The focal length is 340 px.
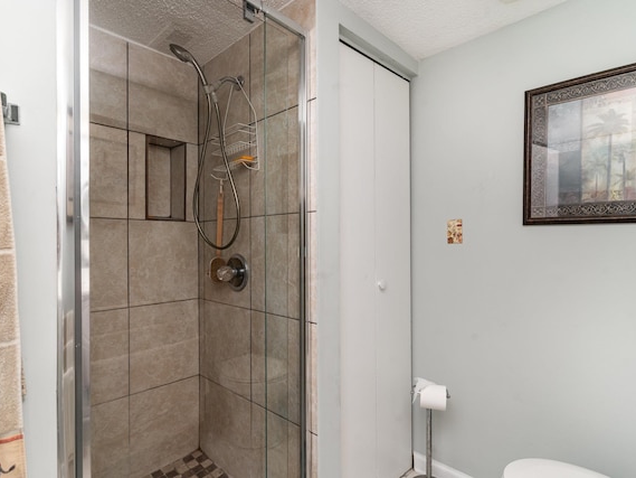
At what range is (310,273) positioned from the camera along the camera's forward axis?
4.41 feet

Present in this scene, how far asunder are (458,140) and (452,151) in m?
0.06

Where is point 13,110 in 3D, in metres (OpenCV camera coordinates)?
(-0.71, -0.30, 0.78)

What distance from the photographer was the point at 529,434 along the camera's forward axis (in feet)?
4.90

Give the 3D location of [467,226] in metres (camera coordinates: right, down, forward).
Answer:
(0.75, -0.06, 1.68)

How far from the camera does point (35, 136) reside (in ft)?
2.65

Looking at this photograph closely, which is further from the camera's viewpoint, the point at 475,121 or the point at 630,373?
the point at 475,121

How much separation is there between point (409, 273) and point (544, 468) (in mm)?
965

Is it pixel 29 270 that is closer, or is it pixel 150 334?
pixel 29 270

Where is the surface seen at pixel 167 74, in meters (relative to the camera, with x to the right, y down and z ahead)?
(-0.52, -0.57, 1.15)

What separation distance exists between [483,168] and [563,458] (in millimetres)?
1300

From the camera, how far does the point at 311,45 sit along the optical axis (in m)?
1.32

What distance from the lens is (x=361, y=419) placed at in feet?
5.01

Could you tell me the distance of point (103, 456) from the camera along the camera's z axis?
96cm

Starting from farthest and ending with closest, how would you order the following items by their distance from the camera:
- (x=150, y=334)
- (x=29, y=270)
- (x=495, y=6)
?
(x=495, y=6) → (x=150, y=334) → (x=29, y=270)

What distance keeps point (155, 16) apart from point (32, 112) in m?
0.50

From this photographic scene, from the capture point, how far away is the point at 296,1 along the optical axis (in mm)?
1354

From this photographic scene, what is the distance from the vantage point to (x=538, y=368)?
147cm

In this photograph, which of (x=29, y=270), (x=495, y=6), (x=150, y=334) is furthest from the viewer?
(x=495, y=6)

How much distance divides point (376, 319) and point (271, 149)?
36.7 inches

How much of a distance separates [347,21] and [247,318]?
1.29m

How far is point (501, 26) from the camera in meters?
1.56

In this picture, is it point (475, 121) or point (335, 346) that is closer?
point (335, 346)
